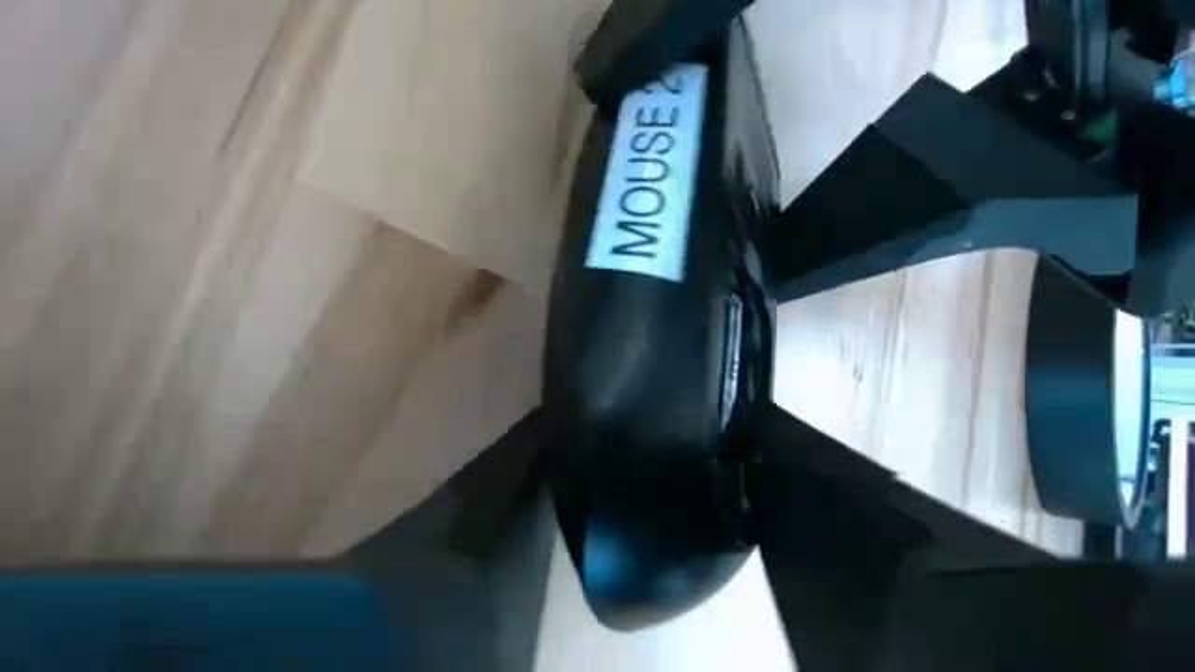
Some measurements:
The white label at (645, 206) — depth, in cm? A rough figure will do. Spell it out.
Eight centimetres.
